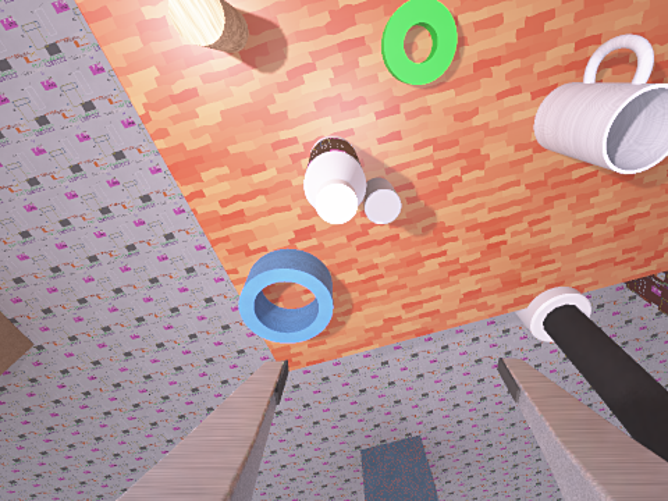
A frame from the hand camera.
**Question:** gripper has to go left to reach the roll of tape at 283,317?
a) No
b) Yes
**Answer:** b) Yes

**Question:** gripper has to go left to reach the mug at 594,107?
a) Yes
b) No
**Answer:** b) No

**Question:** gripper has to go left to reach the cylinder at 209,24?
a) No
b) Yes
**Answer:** b) Yes

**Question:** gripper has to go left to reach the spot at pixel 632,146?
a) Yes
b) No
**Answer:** b) No

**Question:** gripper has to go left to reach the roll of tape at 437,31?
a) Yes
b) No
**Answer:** b) No

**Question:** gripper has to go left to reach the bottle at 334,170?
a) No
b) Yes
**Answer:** b) Yes

